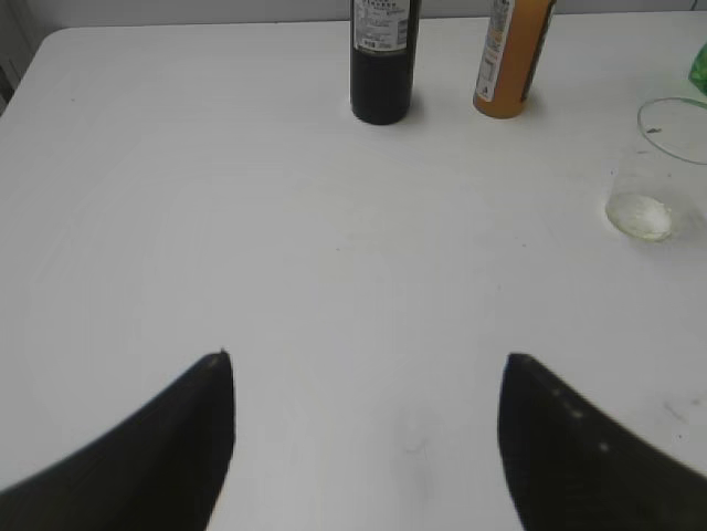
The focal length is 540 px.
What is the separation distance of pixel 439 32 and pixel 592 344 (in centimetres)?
42.3

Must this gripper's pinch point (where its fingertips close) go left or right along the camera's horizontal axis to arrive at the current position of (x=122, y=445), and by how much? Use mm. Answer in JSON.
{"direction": "left", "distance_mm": 37}

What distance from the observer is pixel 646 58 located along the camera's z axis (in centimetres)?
60.2

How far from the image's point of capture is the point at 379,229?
0.428 m

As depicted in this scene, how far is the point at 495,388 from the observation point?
33.8 centimetres

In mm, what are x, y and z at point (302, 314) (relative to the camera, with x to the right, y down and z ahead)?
(-38, 45, 374)

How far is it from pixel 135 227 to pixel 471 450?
29.8cm

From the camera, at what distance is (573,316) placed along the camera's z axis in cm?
37.4

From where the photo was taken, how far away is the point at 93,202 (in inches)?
17.56

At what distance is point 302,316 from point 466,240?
0.466ft

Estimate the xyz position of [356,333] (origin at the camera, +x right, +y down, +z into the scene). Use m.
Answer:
(0.000, 0.056, 0.364)

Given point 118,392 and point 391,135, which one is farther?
point 391,135

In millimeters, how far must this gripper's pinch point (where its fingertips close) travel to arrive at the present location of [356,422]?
216

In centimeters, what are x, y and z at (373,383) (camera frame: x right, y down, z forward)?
(1.1, 8.4, 34.0)

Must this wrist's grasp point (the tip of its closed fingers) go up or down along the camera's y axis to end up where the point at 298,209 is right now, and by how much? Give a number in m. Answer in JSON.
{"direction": "up", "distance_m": 0.066}

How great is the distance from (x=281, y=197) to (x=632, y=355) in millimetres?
284

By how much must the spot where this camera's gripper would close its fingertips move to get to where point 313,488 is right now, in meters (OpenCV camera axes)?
(-0.026, 0.098, 0.179)

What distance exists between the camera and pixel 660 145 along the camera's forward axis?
0.423m

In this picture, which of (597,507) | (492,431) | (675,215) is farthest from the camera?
(675,215)

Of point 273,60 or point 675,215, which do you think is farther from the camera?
point 273,60

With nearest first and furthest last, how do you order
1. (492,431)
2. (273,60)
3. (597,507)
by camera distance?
(597,507) → (492,431) → (273,60)

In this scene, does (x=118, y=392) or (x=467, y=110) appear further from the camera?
(x=467, y=110)

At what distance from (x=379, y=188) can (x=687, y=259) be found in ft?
0.789

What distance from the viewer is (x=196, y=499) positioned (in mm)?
97

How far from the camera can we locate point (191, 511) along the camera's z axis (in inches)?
3.75

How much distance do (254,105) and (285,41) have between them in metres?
0.122

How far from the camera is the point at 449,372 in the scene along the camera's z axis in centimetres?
34.6
